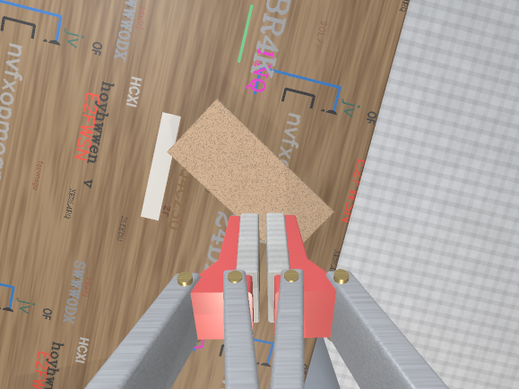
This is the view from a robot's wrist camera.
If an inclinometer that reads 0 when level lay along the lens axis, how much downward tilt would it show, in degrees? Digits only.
80
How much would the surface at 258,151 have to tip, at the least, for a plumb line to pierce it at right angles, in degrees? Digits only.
0
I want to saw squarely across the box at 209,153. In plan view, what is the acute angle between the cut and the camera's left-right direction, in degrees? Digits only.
44
